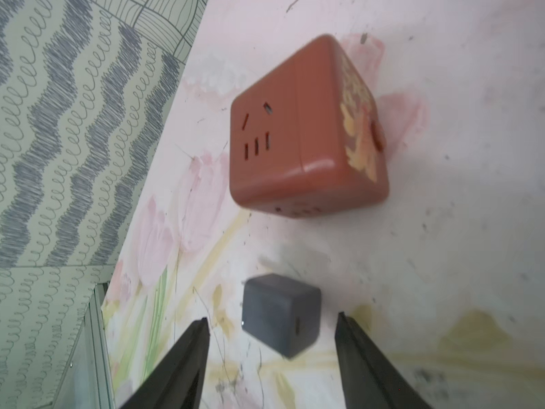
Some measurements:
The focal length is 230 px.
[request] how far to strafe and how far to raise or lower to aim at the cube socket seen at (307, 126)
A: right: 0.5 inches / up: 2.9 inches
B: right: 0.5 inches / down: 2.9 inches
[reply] A: right: 0.5 inches / up: 2.9 inches
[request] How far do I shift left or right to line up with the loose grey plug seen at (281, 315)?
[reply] Right: 0.2 inches.
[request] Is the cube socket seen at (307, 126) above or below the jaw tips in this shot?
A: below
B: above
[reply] B: above
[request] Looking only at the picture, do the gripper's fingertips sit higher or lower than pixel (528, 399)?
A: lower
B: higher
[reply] B: higher
